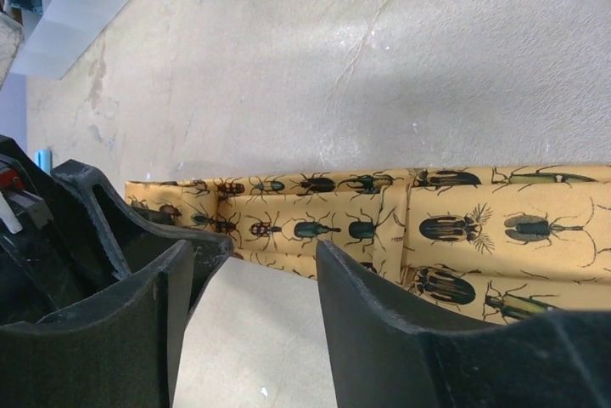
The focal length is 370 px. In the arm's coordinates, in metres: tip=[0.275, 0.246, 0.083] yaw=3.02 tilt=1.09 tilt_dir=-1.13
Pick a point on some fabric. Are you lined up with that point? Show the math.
Fabric: pixel (487, 237)
Where the gripper would land, going straight down: (337, 235)
Error right in the picture ≈ 0.068 m
Error up in the picture ≈ 0.004 m
Picture right, in the arm's axes = (cos(yaw), sin(yaw)) = (cos(3.02), sin(3.02)) = (-0.993, 0.121)
Picture up, in the arm's axes = (-sin(yaw), cos(yaw)) = (-0.121, -0.993)
Move = error right × picture right + error up × picture up = 0.068 × (-0.993, 0.121) + 0.004 × (-0.121, -0.993) = (-0.068, 0.004) m
Target = tip + move = (0.275, 0.246) + (-0.068, 0.004) = (0.207, 0.250) m
Distance to move = √((-0.068)² + 0.004²) = 0.068 m
Lined up (within 0.02 m)? 0.068 ≥ 0.02, so no
